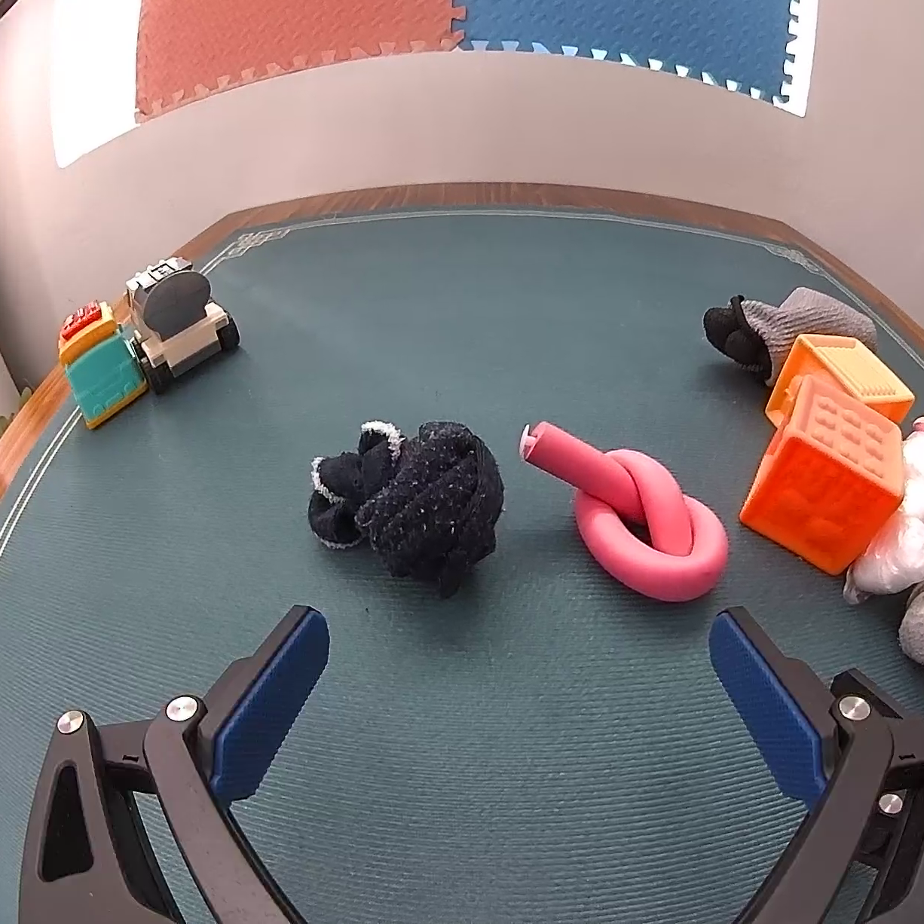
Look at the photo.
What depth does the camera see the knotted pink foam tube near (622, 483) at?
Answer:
16.0 cm
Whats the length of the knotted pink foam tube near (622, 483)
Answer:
8.0 cm
